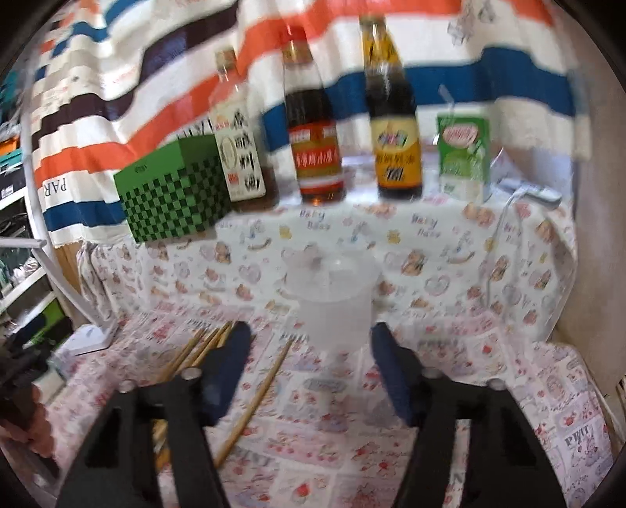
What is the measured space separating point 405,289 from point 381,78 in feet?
0.881

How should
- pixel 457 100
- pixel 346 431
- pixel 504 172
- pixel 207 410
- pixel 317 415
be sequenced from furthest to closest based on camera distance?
pixel 504 172, pixel 457 100, pixel 317 415, pixel 346 431, pixel 207 410

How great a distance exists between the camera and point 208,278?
36.8cm

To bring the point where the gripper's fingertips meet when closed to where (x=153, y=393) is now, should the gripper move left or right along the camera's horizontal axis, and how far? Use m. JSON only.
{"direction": "left", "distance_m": 0.060}

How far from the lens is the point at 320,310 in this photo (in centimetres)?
23.1

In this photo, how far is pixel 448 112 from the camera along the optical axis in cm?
23.6

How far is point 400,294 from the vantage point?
0.311 meters

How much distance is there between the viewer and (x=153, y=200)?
28.7 cm

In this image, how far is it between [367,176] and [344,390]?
301 millimetres

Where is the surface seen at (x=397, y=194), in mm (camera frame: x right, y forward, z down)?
(102, 262, -82)

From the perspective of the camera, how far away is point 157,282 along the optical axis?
406mm

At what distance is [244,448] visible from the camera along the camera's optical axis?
16.8 cm

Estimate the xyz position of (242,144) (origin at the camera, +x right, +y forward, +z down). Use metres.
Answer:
(-0.090, 0.279, -0.157)

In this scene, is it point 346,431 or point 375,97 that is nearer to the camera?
point 346,431

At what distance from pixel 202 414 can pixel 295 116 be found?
0.302 metres

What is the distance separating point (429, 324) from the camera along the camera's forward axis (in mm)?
279

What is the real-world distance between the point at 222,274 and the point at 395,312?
0.864 ft

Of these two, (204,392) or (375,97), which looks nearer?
(204,392)

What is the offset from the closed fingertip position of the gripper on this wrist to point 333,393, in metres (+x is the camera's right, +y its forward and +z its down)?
(0.021, 0.089, 0.096)

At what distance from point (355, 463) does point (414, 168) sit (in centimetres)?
30.6

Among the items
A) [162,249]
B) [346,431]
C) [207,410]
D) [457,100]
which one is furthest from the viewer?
[162,249]

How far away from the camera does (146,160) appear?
10.00 inches

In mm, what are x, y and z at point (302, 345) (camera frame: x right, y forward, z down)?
(-11, 289, 102)

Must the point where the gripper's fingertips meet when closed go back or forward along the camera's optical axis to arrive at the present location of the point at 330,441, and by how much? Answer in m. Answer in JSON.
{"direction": "forward", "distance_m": 0.040}

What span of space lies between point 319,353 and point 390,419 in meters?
0.120

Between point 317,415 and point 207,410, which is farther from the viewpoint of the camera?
point 317,415

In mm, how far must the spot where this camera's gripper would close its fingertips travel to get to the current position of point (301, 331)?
194
